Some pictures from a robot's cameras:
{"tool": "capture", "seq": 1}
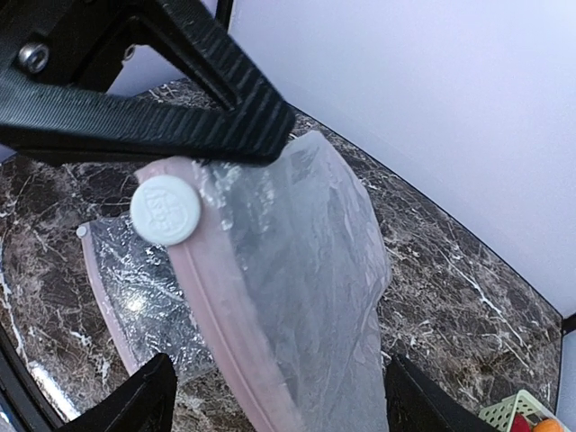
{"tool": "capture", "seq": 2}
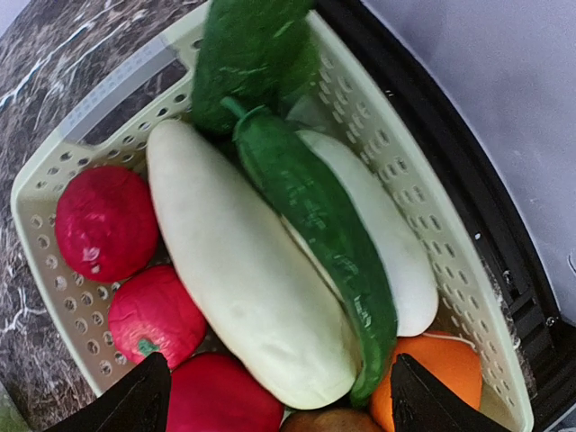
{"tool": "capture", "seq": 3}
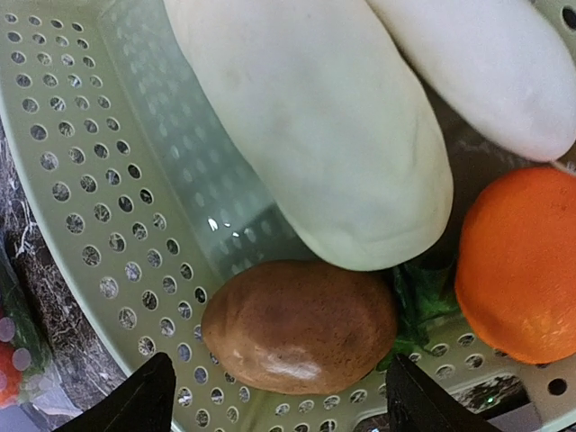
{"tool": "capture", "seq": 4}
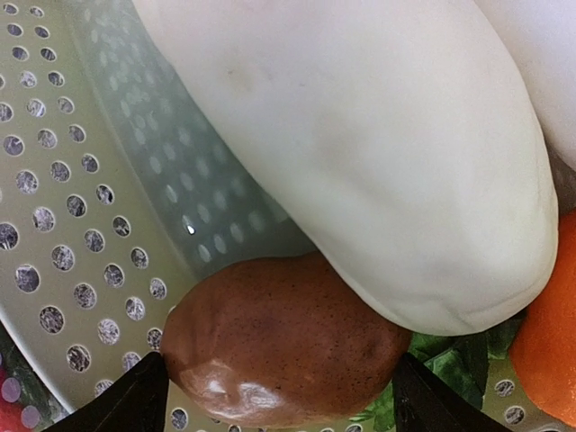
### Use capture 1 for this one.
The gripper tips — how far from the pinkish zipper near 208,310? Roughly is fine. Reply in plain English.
Straight-line range from the fingertips to the pinkish zipper near 208,310: 0.04 meters.

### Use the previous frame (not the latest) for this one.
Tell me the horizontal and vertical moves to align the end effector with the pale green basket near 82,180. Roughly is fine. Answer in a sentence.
For the TCP to aim directly at the pale green basket near 82,180, the required in-plane correction is 0.09 meters to the left and 0.05 meters up.

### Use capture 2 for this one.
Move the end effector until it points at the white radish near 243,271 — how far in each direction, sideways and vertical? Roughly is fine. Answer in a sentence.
Aligning the claw with the white radish near 243,271 in the gripper's frame takes 0.02 meters to the left and 0.00 meters up.

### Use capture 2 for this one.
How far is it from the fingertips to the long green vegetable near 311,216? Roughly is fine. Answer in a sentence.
Measured from the fingertips, the long green vegetable near 311,216 is 0.06 meters away.

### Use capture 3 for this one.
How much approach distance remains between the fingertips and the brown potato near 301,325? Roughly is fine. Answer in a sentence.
The forward distance from the fingertips along the gripper's pointing direction to the brown potato near 301,325 is 0.02 meters.

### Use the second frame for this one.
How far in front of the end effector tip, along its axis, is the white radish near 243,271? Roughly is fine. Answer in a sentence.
The along-axis distance from the fingertips to the white radish near 243,271 works out to 0.06 meters.

